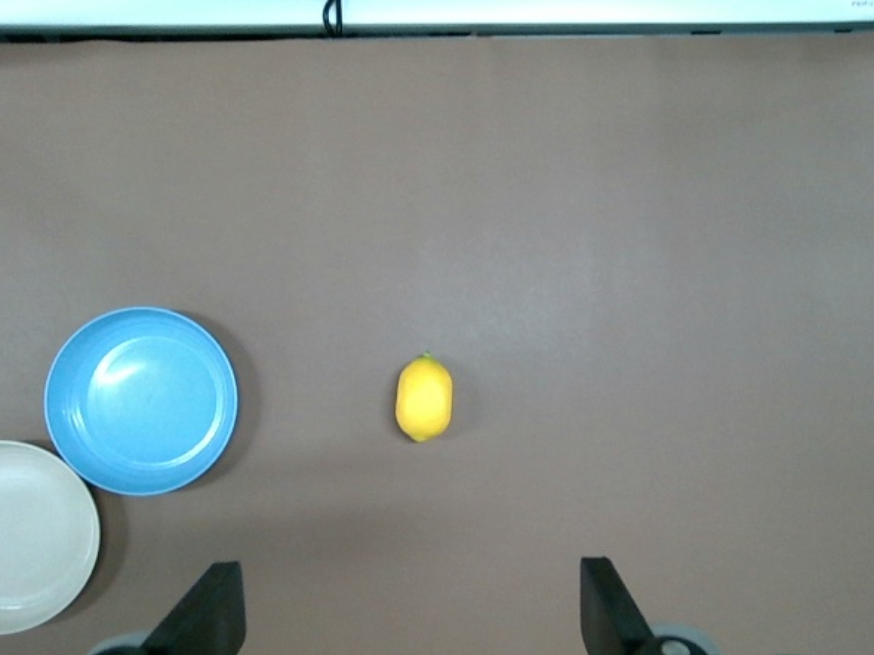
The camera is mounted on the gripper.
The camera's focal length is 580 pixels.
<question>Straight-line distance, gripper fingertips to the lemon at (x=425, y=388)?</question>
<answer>about 0.414 m</answer>
